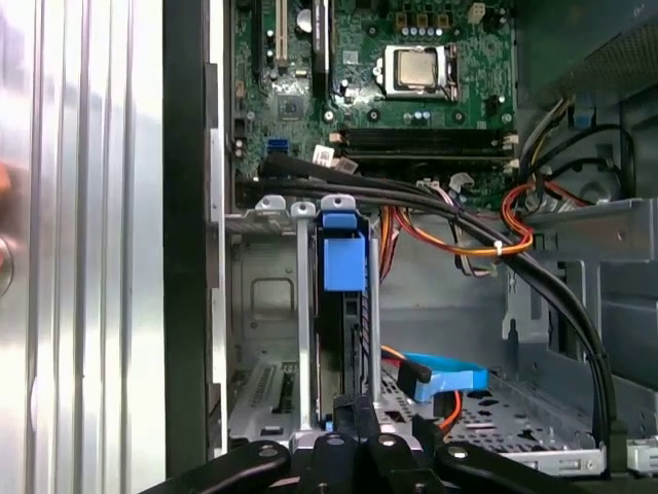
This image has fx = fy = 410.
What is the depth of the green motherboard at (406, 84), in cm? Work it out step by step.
Actual size ≈ 24.4 cm
Endpoints: (235, 88), (513, 82)
Size in pixels = √((513 - 235)² + (88 - 82)²) = 278 px
Distance from the camera = focal length × actual size / size in pixels = 410 × 24.4 / 278 = 36.0 cm
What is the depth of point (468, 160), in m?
0.321
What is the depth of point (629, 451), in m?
0.203
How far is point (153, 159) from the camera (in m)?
0.360
